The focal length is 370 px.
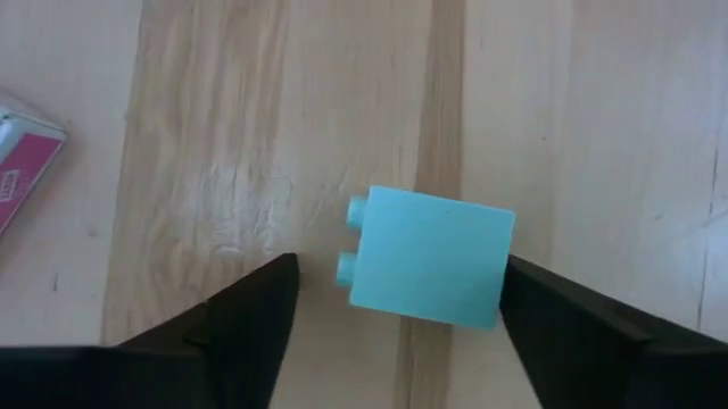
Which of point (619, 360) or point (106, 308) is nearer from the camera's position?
point (619, 360)

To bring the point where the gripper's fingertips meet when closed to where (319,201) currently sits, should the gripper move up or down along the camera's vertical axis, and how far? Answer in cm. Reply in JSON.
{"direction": "up", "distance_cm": 2.1}

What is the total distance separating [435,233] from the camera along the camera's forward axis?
0.092 meters

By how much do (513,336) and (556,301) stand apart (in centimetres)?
2.3

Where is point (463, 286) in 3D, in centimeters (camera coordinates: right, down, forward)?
(2.4, 1.9, 9.1)

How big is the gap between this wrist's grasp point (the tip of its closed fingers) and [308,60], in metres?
0.069

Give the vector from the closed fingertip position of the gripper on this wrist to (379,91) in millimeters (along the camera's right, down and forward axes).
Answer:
(-6, -54, 0)

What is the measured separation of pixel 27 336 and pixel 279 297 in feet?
0.276

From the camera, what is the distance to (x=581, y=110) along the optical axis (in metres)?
0.109

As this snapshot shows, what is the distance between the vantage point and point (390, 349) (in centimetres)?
10.7

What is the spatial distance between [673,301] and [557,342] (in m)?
0.058

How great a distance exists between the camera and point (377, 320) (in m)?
0.107

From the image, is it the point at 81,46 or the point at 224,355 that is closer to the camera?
the point at 224,355

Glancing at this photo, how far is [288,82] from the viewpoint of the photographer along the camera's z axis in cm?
11.0

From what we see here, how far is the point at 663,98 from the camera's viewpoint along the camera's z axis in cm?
10.8

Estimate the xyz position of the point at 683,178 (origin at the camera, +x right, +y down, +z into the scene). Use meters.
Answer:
(0.094, -0.009, 0.108)

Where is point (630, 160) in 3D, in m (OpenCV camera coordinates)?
(0.078, -0.014, 0.108)

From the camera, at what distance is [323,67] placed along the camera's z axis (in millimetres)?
110

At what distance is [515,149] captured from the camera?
109mm

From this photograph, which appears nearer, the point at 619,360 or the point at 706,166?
the point at 619,360

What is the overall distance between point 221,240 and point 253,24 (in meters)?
0.066

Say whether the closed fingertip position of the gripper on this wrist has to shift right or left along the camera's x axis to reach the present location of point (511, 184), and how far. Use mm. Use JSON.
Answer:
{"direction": "right", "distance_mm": 33}

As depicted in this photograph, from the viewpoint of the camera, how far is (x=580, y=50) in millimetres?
109

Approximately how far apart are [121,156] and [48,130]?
0.061ft

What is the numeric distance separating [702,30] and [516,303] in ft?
0.328
